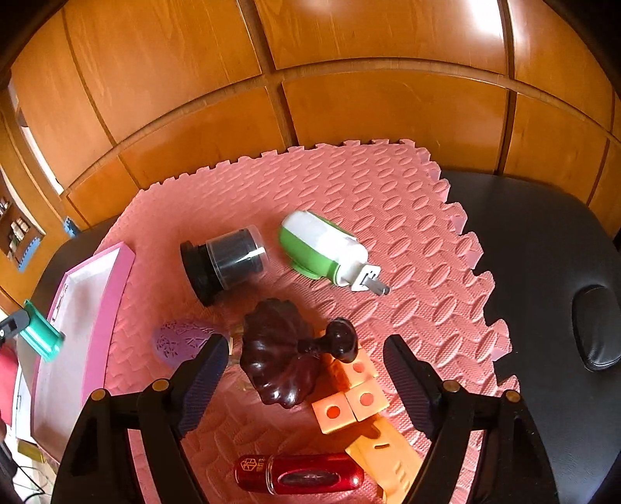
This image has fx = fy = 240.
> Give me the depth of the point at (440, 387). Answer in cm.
Around 6.8 cm.
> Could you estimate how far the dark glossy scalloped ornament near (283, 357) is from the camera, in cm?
Around 11.2 cm.
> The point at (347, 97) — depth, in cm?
Around 27.9 cm.
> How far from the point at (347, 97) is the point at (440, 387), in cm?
Around 36.4 cm.
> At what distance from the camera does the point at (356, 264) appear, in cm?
Around 15.0 cm.
